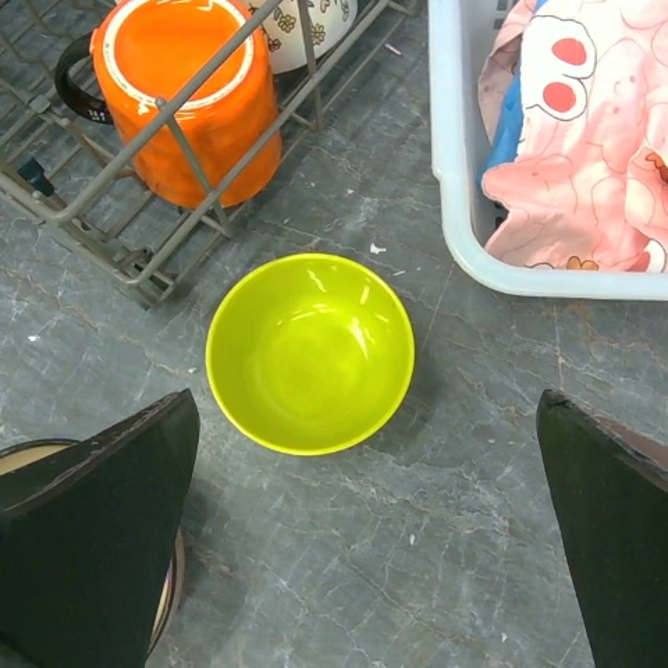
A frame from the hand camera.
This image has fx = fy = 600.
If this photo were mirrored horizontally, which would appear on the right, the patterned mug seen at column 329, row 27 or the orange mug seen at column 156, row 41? The orange mug
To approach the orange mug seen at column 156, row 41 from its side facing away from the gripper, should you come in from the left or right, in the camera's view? Left
